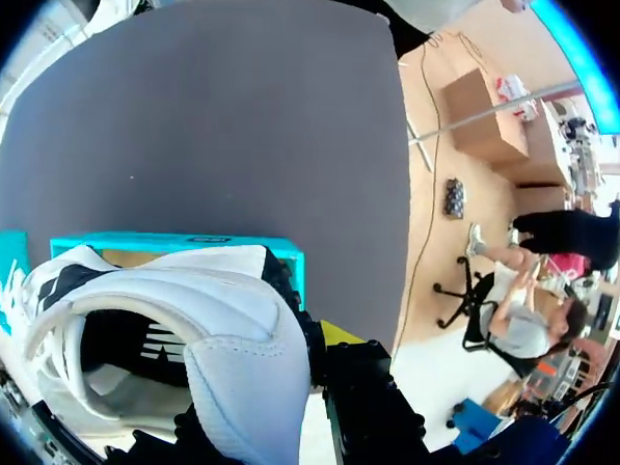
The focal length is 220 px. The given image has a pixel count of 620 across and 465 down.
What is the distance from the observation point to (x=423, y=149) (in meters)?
1.24

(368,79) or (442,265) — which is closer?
(368,79)

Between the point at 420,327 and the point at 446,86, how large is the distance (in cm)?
189.0

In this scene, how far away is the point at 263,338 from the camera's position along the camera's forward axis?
63mm

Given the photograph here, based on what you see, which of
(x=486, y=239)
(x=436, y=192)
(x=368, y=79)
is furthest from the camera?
(x=486, y=239)

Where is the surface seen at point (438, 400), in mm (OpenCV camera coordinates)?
(1405, 1765, 1518)

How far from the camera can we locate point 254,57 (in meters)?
0.32

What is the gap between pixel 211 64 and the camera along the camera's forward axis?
0.30m

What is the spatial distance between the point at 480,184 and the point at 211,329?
2021mm

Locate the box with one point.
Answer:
(179,244)

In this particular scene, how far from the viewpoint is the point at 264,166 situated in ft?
1.11

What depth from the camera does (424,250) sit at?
1.29 meters

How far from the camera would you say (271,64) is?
32.6 cm

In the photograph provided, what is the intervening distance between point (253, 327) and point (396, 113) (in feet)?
1.53

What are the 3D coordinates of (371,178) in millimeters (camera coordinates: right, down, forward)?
(110, -98, 377)

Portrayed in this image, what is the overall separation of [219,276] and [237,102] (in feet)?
1.17

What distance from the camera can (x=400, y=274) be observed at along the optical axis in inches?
15.82

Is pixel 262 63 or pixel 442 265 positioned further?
pixel 442 265
